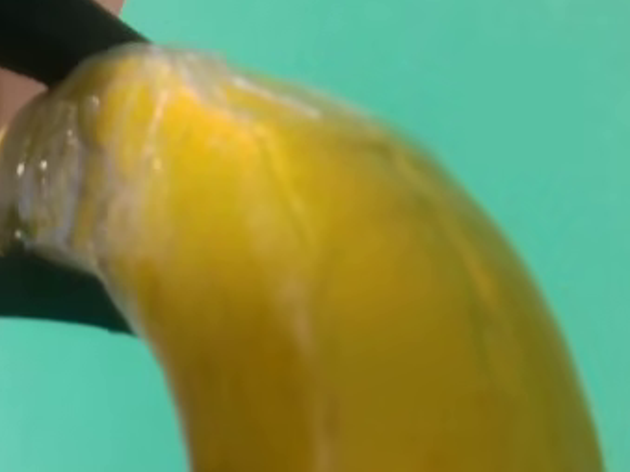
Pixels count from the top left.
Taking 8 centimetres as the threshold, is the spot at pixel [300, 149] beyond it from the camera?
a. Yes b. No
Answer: a
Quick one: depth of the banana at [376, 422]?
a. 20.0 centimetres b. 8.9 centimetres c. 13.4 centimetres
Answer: b
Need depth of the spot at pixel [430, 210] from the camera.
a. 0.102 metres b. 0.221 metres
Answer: a
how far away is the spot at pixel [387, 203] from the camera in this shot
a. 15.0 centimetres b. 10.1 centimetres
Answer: b
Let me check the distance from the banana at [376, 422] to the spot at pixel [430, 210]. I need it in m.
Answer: 0.022 metres
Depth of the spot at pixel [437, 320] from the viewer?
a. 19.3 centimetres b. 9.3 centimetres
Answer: b
